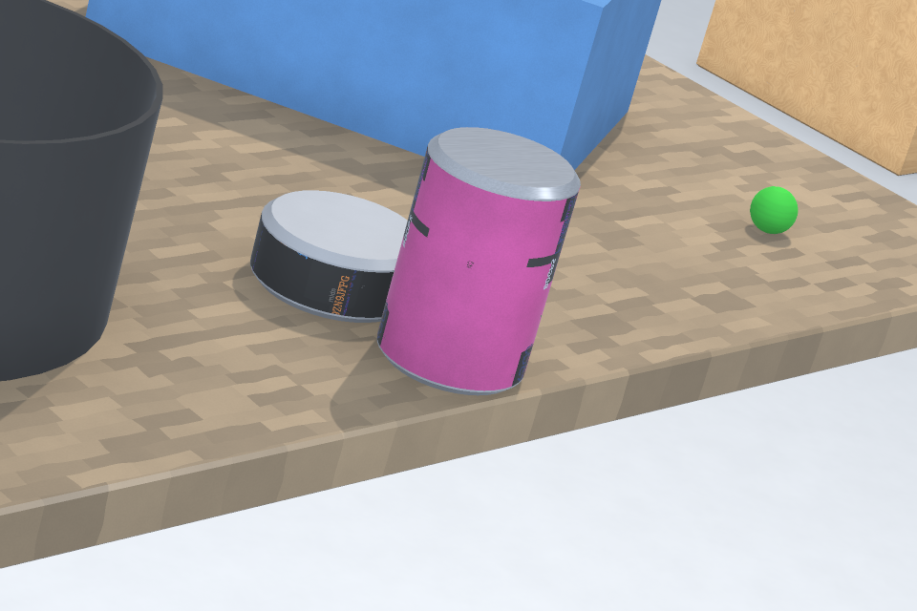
What's the distance to the ball at (774, 210) from the camera position? A rough figure will do. Reply in plain English.
Measured from the camera, the ball at (774, 210) is 1.4 m away.
Could you check which is nearer to the camera, point (330, 77) or the can at (477, 261)? Reply in plain English.
Depth-wise, of point (330, 77) and the can at (477, 261), the nearer is the can at (477, 261).
What distance is there between point (330, 77) and the can at (477, 261)? A rough figure will do. Reply in plain English.
The distance of point (330, 77) from the can at (477, 261) is about 0.3 m.
How much more distant than point (10, 247) is point (615, 43)? A rough figure will do. Reply in plain English.
With point (10, 247) set to zero depth, point (615, 43) sits at 0.4 m.
farther from camera: point (619, 222) than point (236, 536)? Return a boolean.
False
Between point (58, 106) and point (413, 132), which is at greater depth? Reply in plain English.
Between point (58, 106) and point (413, 132), the object deeper in the scene is point (413, 132).
